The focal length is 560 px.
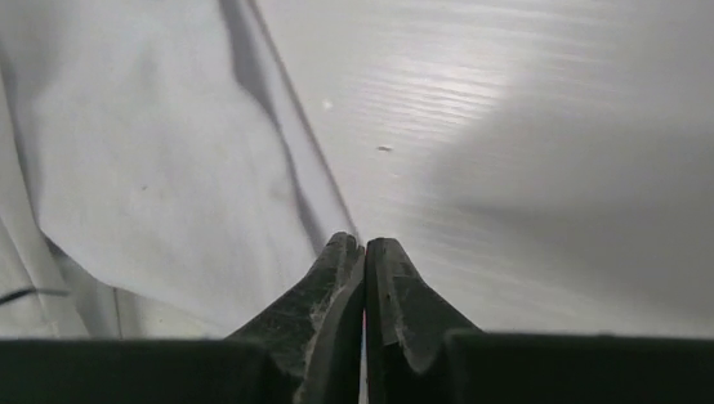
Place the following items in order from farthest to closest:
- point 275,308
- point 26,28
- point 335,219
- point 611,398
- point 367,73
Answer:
point 26,28 > point 335,219 > point 367,73 > point 275,308 > point 611,398

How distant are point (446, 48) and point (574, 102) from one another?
0.122 ft

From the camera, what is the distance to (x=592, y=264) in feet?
0.509

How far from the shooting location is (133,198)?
215 mm

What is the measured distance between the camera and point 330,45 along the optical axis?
0.168m

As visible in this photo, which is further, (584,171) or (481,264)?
(481,264)

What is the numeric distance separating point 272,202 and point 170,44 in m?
0.066

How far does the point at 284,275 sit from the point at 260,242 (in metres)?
0.015

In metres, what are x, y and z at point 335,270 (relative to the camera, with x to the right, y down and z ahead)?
(-0.004, 0.014, 0.116)

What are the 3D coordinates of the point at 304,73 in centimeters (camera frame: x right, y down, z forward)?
(-1.6, -4.1, 17.7)

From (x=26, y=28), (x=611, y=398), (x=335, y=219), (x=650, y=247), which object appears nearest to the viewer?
(x=611, y=398)

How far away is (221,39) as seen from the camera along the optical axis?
184 mm

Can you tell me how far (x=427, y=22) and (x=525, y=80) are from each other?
3.1 cm

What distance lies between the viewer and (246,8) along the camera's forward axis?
177mm

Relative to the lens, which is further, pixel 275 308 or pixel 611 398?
pixel 275 308

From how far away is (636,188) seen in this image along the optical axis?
141 mm

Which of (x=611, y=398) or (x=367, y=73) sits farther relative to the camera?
(x=367, y=73)

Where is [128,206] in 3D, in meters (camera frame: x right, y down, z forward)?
(-0.087, 0.002, 0.216)

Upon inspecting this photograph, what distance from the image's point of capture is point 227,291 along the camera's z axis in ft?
0.694

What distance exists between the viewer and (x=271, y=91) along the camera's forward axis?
184mm

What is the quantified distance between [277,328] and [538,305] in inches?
4.22

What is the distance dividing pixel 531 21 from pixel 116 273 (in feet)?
0.580

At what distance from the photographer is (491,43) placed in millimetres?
145
